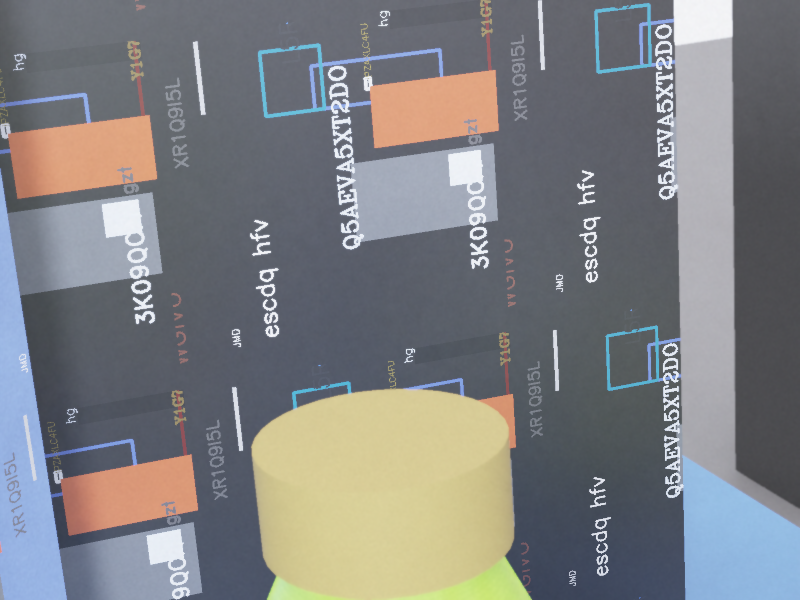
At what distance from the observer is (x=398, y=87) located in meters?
0.36

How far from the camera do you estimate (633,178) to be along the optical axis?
15.23 inches

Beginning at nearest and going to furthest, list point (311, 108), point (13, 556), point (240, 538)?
point (13, 556)
point (311, 108)
point (240, 538)

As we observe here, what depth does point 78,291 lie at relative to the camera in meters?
0.35

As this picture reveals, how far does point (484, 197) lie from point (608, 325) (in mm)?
48

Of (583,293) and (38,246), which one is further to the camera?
(583,293)

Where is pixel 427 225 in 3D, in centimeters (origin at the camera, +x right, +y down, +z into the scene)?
(0.6, -1.7, 37.4)

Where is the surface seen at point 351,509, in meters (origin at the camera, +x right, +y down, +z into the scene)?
(-0.005, 0.023, 0.174)

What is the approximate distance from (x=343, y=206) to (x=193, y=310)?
0.04m

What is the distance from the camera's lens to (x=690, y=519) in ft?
1.60

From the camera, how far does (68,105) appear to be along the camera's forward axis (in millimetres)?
341

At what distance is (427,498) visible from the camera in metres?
0.17

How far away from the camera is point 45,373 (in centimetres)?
35.6

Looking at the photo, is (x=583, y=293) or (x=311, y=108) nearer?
(x=311, y=108)

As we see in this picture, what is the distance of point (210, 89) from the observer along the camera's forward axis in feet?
1.15

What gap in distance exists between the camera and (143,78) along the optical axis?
1.131ft

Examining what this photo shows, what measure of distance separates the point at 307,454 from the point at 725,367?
243.1 cm

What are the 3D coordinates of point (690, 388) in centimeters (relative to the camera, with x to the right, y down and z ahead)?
(44.9, 13.7, 248.2)

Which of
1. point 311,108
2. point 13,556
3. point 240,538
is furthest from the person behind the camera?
point 240,538

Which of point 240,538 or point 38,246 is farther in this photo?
point 240,538

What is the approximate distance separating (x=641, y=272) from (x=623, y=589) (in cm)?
8.6

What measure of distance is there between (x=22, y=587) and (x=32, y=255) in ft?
0.23

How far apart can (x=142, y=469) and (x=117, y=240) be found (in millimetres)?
55
